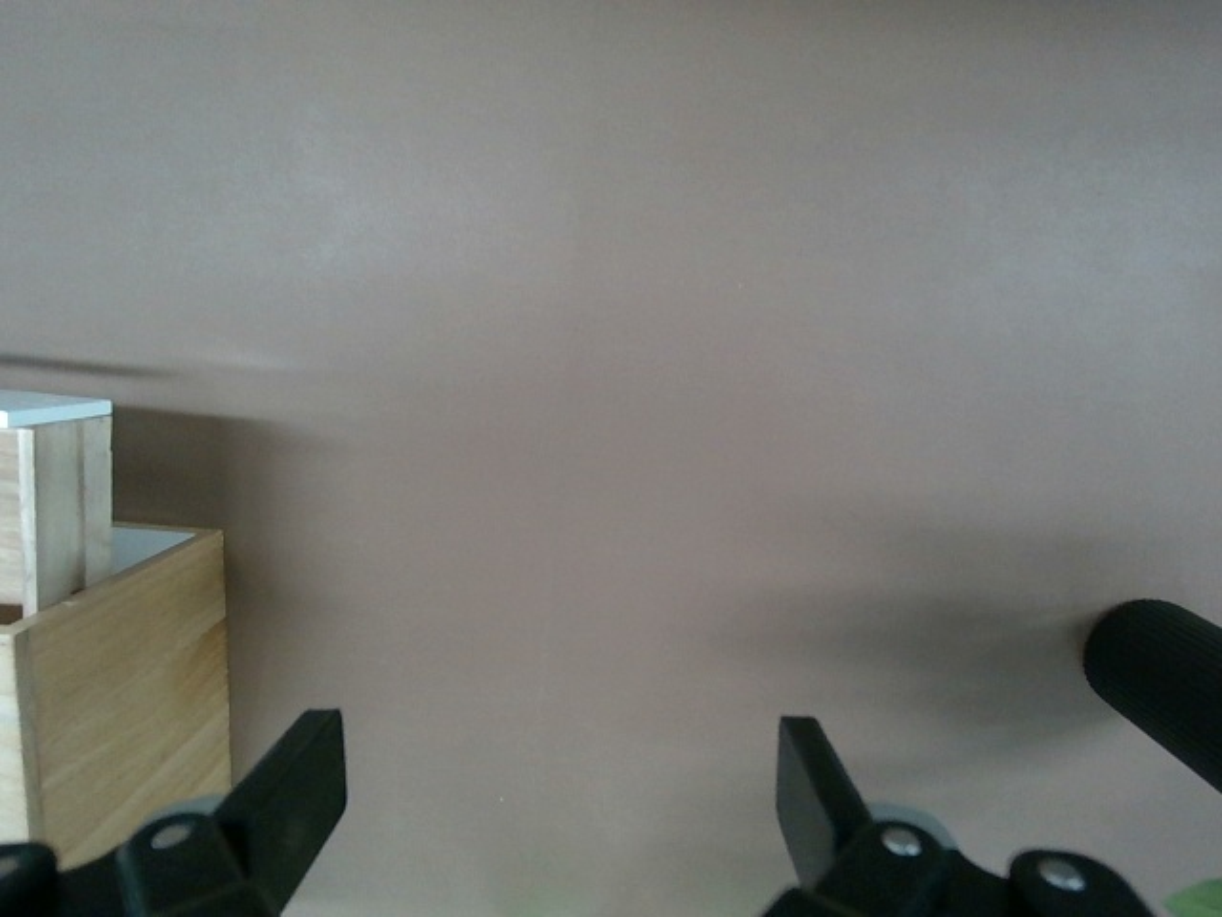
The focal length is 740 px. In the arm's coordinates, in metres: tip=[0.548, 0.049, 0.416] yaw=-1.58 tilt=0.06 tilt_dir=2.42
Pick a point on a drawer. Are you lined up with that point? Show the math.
Drawer: pixel (54, 490)
Where the gripper would land: (615, 454)
Offset right in the image ≈ -0.321 m
Offset up in the image ≈ 0.005 m (measured in the arm's xy plane; from this camera angle, the point appears below the landing spot)
Image right, in the arm's axes = (cos(yaw), sin(yaw)) = (cos(-1.58), sin(-1.58)) = (-0.009, -1.000)
Image up, in the arm's axes = (-sin(yaw), cos(yaw)) = (1.000, -0.009)
Move = offset right × image right + offset up × image up = -0.321 × (-0.009, -1.000) + 0.005 × (1.000, -0.009) = (0.008, 0.321) m
Goal = tip + move = (0.548, 0.049) + (0.008, 0.321) = (0.556, 0.370) m
Distance to move = √(0.008² + 0.321²) = 0.321 m
Lined up (within 0.02 m)? 0.321 ≥ 0.02, so no
